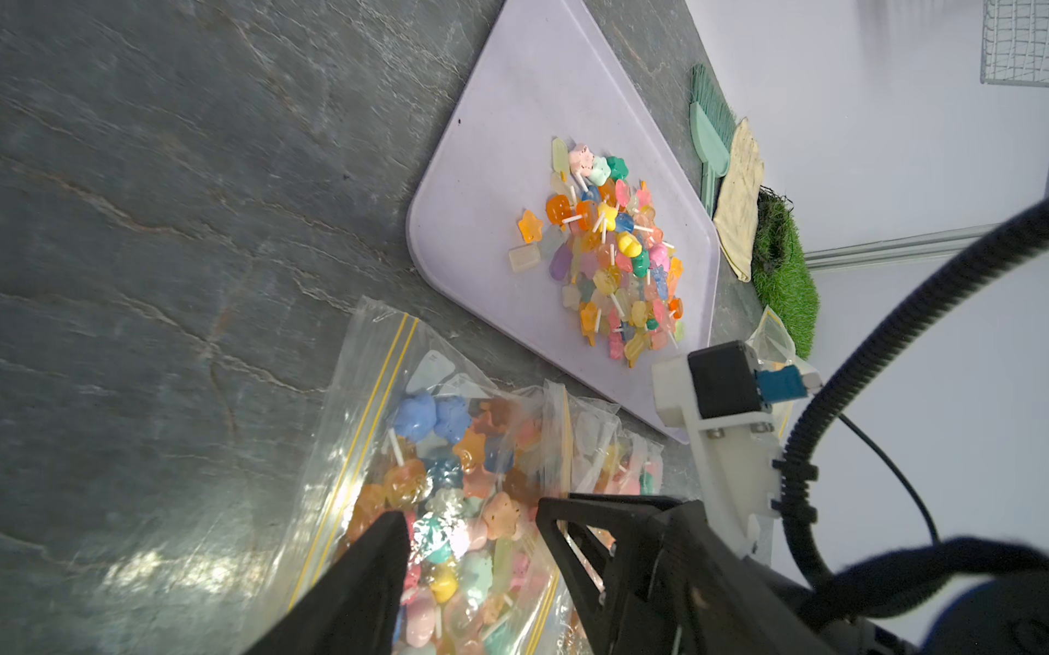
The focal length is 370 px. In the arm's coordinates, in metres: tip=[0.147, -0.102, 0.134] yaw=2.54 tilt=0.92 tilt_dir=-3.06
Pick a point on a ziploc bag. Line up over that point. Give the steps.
Ziploc bag: at (428, 444)
Spot straight below the gripper: (366, 452)
Gap right in the image ~ 0.032 m
Gap up in the image ~ -0.002 m
Image right, in the arm's axes = (cos(yaw), sin(yaw)) = (cos(2.54), sin(2.54)) = (-0.824, 0.566)
Image up, in the arm's axes = (-sin(yaw), cos(yaw)) = (-0.566, -0.824)
Move = gap right * image right + gap up * image up = 0.032 * (-0.824, 0.566) + (-0.002) * (-0.566, -0.824) = (-0.025, 0.020) m
New position = tip + move = (0.147, -0.102) + (-0.025, 0.020) = (0.122, -0.082) m
Distance to move = sqrt((-0.025)**2 + 0.020**2) = 0.032 m
Lined up before the move (within 0.02 m)? 0.032 >= 0.02, so no
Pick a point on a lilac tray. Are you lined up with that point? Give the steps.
Lilac tray: at (548, 85)
Spot straight below the gripper: (366, 452)
Gap right in the image ~ 0.137 m
Gap up in the image ~ 0.233 m
Image right, in the arm's axes = (cos(yaw), sin(yaw)) = (cos(2.54), sin(2.54)) = (-0.824, 0.566)
Image up, in the arm's axes = (-sin(yaw), cos(yaw)) = (-0.566, -0.824)
Move = gap right * image right + gap up * image up = 0.137 * (-0.824, 0.566) + 0.233 * (-0.566, -0.824) = (-0.245, -0.114) m
New position = tip + move = (0.147, -0.102) + (-0.245, -0.114) = (-0.098, -0.216) m
Distance to move = sqrt((-0.245)**2 + (-0.114)**2) = 0.270 m
Lined up (within 0.02 m)? 0.270 >= 0.02, so no
